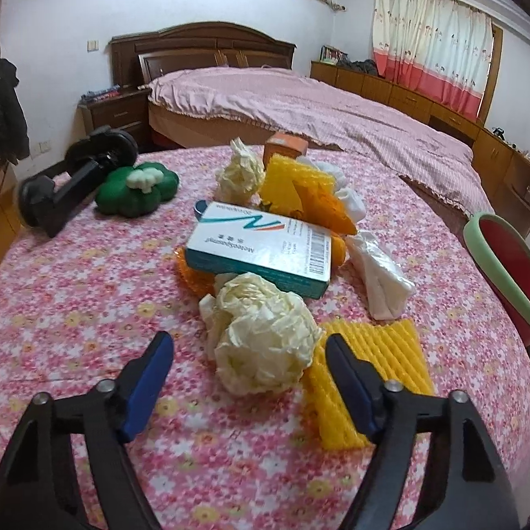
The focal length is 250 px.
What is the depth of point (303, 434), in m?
0.113
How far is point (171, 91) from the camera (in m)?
1.204
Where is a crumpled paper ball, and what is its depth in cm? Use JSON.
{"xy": [263, 332], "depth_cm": 10.4}
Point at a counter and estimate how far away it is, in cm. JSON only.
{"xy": [90, 285], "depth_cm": 17.0}
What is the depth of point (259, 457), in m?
0.105
